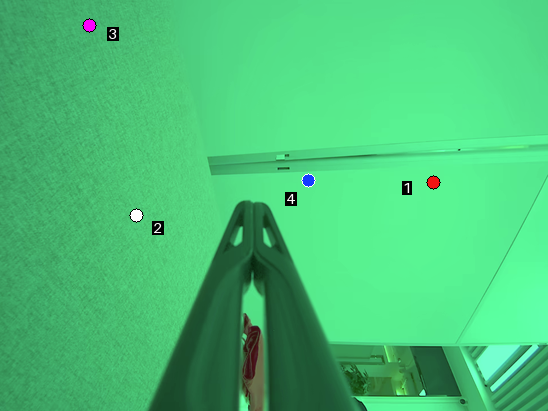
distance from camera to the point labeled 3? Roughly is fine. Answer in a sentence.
The camera is 0.16 metres from the point labeled 3.
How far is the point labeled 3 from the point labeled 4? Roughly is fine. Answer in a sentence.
I get 0.70 metres.
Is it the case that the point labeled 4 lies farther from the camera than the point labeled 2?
yes
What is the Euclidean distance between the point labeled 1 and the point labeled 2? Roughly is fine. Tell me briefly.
Approximately 0.86 metres.
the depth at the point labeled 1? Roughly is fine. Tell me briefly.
Approximately 0.86 metres.
